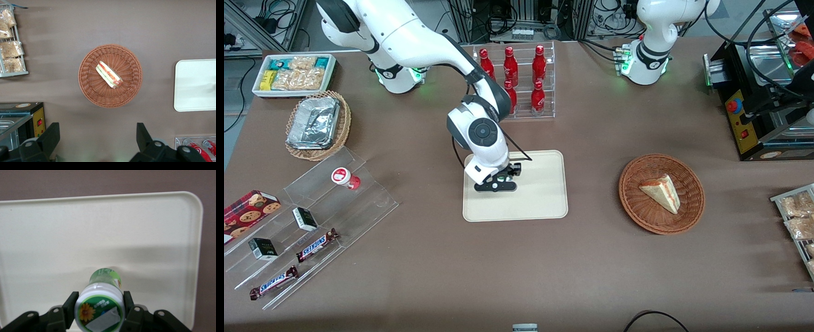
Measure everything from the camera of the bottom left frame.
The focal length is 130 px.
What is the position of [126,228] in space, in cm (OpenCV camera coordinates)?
(3.0, -4.0, 23.0)

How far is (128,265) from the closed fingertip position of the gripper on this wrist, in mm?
101

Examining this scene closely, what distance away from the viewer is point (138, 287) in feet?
0.812

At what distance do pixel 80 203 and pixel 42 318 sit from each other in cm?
18.5

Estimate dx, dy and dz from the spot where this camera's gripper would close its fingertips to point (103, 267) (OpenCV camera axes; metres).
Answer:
(-0.001, -0.023, 0.088)

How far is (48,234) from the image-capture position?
0.778ft

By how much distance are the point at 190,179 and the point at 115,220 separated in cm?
14.0

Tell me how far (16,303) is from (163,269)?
0.303 metres

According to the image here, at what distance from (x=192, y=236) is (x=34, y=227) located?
0.929 ft

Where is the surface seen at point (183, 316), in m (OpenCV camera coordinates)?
(0.145, 0.128, 0.252)

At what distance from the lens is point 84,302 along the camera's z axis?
0.426 feet

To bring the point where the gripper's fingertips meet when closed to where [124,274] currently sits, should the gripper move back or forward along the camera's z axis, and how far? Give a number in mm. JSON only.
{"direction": "forward", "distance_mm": 89}

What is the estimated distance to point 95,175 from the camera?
0.715 ft

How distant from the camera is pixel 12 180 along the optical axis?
22.6cm

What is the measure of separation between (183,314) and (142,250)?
15.2cm

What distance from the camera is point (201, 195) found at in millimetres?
216

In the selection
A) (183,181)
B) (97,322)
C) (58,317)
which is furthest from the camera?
(183,181)

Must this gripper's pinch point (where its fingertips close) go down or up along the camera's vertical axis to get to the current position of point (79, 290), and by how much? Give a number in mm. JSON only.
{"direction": "down", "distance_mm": 23}

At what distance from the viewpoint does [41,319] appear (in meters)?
0.103

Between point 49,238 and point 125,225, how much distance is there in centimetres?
14.1

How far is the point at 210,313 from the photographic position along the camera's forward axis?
25.2 cm

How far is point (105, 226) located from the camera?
23.0cm

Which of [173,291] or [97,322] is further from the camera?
[173,291]

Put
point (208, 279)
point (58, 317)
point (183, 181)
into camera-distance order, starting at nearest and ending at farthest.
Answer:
1. point (58, 317)
2. point (183, 181)
3. point (208, 279)

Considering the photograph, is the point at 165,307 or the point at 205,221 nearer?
the point at 205,221

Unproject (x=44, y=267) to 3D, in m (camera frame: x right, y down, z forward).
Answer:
(-0.126, 0.031, 0.249)
